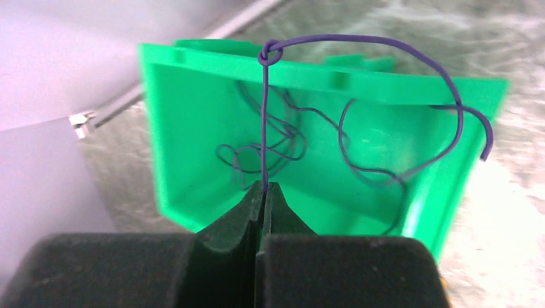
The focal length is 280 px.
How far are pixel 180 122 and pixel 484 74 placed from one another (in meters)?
0.179

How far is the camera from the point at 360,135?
186mm

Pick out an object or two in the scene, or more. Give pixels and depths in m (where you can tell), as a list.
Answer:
- green bin (193, 142): 0.203 m
- purple cable (265, 122)

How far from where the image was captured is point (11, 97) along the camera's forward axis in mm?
284

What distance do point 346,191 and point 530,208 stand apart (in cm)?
10.3

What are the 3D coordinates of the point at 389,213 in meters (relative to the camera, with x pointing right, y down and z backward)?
(0.077, 0.042, -0.192)

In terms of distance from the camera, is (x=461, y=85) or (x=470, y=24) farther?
(x=470, y=24)

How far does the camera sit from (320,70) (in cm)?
10.6

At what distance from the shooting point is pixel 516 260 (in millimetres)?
161

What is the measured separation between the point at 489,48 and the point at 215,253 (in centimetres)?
16.5

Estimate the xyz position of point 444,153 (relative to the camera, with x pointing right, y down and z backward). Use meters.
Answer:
(0.075, 0.000, -0.125)

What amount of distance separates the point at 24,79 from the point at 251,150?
0.220 meters

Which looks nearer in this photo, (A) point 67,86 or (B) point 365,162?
(B) point 365,162

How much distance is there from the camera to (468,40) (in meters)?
0.141

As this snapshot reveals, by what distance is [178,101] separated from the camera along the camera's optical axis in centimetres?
18.2

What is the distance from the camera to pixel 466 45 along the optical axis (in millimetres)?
142

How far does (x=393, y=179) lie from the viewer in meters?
0.183

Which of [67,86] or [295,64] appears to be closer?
[295,64]
